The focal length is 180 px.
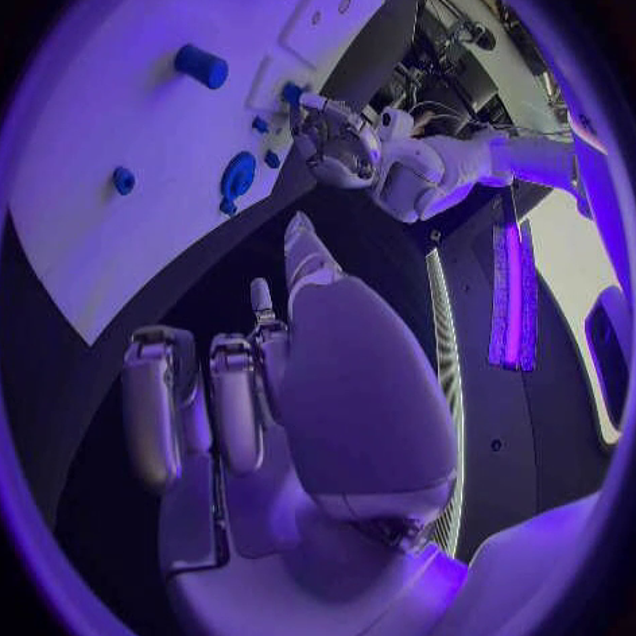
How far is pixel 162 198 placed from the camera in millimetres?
122

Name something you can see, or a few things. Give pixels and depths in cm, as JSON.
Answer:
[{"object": "blue knob", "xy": [236, 177], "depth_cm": 20.2}]

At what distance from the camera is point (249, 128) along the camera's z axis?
0.170 metres

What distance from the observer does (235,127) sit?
0.148 m

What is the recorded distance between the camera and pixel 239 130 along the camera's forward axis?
0.513 ft

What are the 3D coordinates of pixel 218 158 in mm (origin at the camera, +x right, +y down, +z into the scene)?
(-114, -149, 161)

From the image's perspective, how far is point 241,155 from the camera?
7.44 inches

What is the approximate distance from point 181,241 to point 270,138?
179mm

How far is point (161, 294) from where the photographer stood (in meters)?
0.218

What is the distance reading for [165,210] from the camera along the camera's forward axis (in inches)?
5.31

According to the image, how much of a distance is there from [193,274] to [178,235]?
0.126 m

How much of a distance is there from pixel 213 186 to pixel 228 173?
24 millimetres

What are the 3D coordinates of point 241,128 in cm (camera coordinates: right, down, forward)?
(-8.8, -17.9, 15.8)

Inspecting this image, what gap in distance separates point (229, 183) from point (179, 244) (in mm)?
93

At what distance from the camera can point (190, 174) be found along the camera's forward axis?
13.8cm
